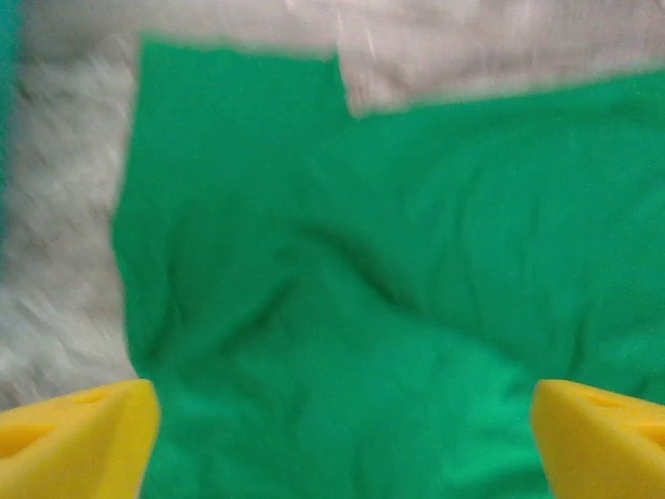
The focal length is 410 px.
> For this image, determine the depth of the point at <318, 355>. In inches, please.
The depth is 10 inches.
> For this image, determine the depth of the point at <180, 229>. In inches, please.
The depth is 11 inches.
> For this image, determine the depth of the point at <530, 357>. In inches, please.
The depth is 10 inches.
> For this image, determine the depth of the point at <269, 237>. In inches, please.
The depth is 11 inches.
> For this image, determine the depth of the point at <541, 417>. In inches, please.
The depth is 4 inches.
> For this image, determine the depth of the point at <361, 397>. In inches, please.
The depth is 10 inches.
